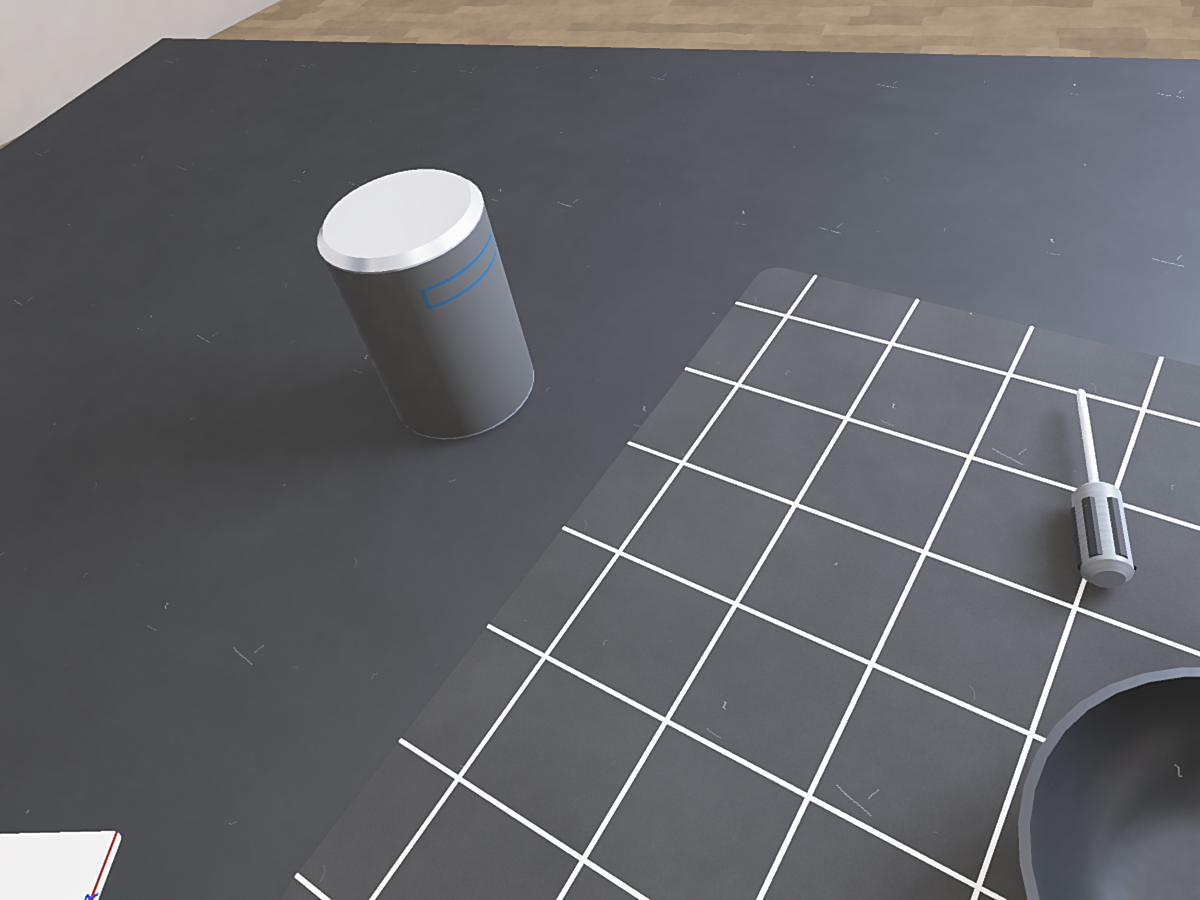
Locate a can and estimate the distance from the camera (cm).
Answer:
(430, 300), 36.7 cm

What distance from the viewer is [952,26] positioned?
1.985 m

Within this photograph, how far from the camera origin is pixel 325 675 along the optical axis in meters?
0.355

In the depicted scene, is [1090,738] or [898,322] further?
[898,322]

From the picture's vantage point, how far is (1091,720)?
0.265 meters

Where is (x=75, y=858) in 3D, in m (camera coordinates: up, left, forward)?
(-0.150, 0.193, 0.319)

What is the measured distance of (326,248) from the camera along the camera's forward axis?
0.366 metres

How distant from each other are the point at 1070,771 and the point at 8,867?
371mm

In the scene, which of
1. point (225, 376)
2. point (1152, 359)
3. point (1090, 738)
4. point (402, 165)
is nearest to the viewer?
point (1090, 738)

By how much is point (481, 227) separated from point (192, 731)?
0.778 ft

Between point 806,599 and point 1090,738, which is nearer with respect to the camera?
point 1090,738

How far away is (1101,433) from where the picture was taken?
0.372 metres

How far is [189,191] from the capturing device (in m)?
0.656

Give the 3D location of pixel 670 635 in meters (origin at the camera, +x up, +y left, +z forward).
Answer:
(-0.073, -0.028, 0.341)

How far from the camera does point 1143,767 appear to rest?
0.271m

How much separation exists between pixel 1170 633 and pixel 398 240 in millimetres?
328

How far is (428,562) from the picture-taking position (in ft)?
1.263

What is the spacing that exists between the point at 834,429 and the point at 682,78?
370mm
